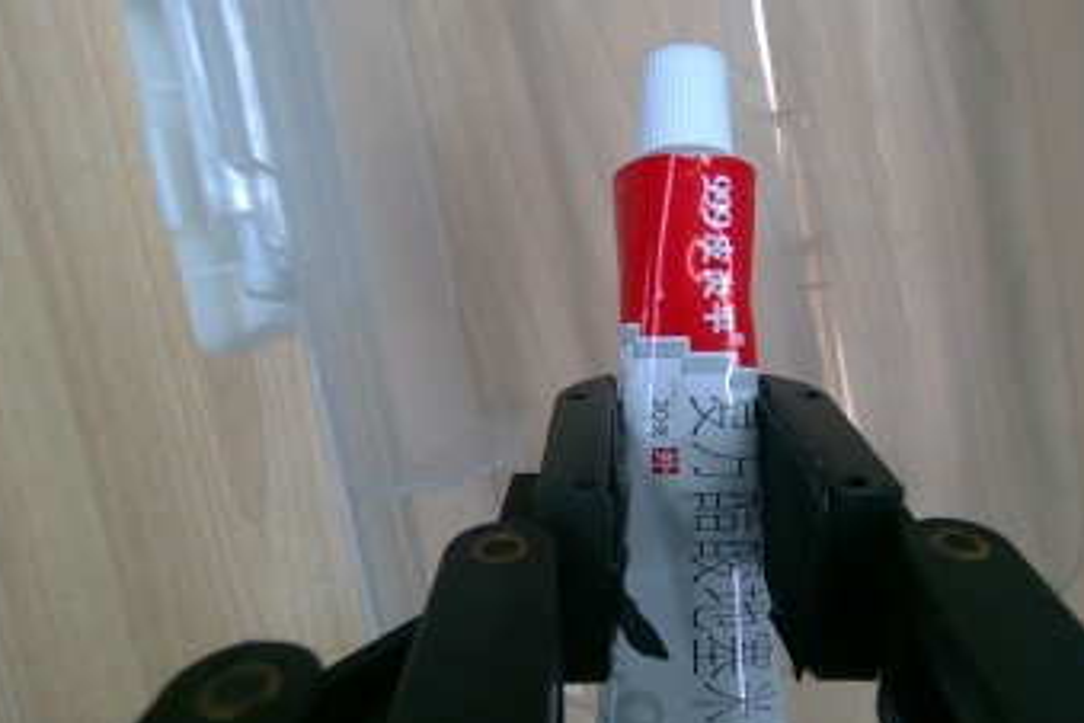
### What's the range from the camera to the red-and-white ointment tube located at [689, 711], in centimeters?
It's roughly 9.0 cm from the lens.

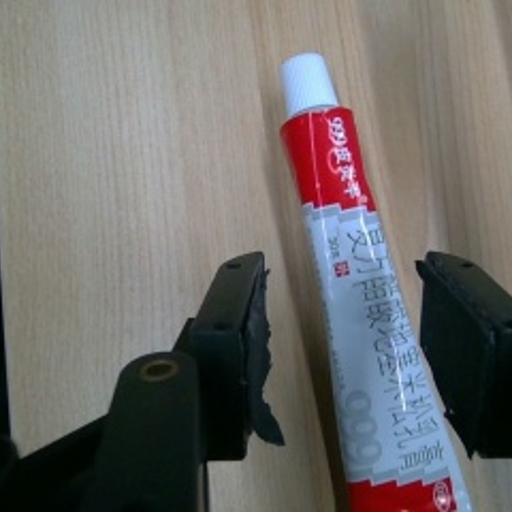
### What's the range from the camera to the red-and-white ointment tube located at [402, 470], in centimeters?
It's roughly 12.1 cm from the lens.

